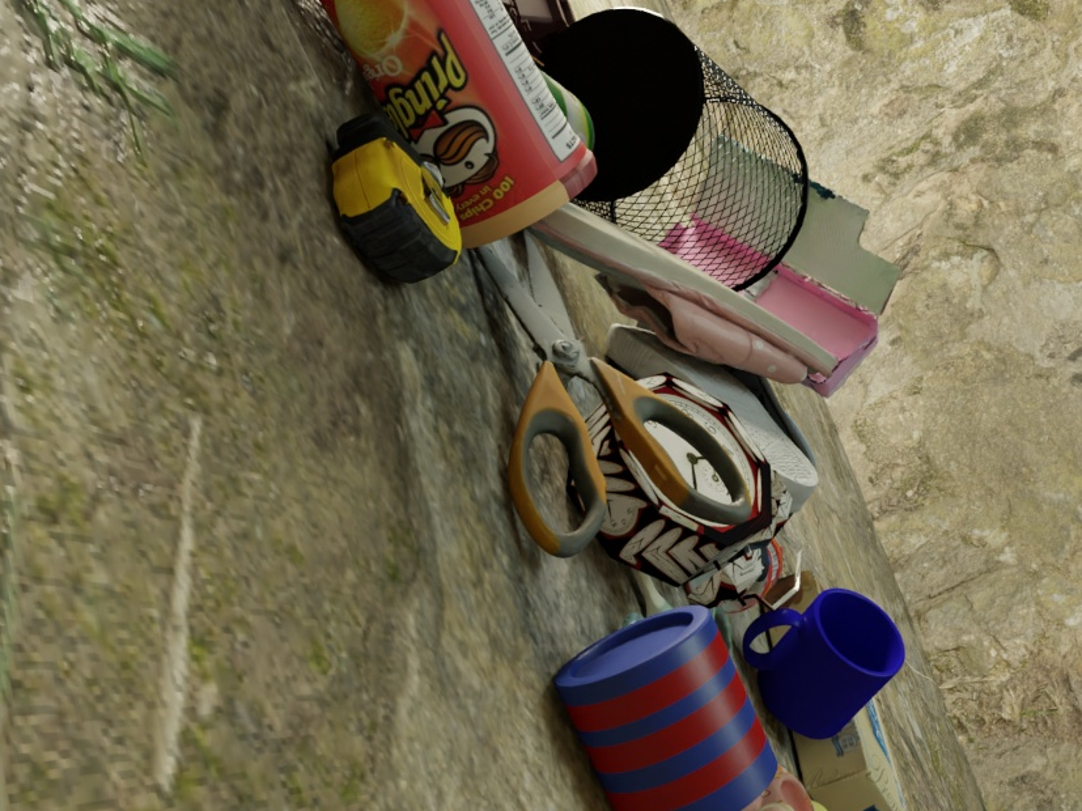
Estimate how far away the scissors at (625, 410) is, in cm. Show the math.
Edges: (528, 234), (584, 548)
Actual size parallel to the image plane ≈ 16.8 cm
Apparent size = √((584 − 528)² + (548 − 234)²) = 319 px
Focal length ≈ 1200 px
Distance = focal length × actual size / apparent size = 1200 × 16.8 / 319 = 63.2 cm
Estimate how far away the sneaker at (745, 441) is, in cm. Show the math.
Edges: (651, 335), (653, 577)
Actual size parallel to the image plane ≈ 16.5 cm
Apparent size = √((653 − 651)² + (577 − 335)²) = 242 px
Distance = focal length × actual size / apparent size = 1200 × 16.5 / 242 = 81.8 cm
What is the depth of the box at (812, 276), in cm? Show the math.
Edges: (810, 182), (828, 396)
Actual size parallel to the image plane ≈ 18.8 cm
Apparent size = √((828 − 810)² + (396 − 182)²) = 215 px
Distance = focal length × actual size / apparent size = 1200 × 18.8 / 215 = 104.9 cm
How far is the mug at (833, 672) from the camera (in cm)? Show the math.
Edges: (876, 603), (769, 711)
Actual size parallel to the image plane ≈ 11.4 cm
Apparent size = √((876 − 769)² + (711 − 603)²) = 152 px
Distance = focal length × actual size / apparent size = 1200 × 11.4 / 152 = 90.0 cm
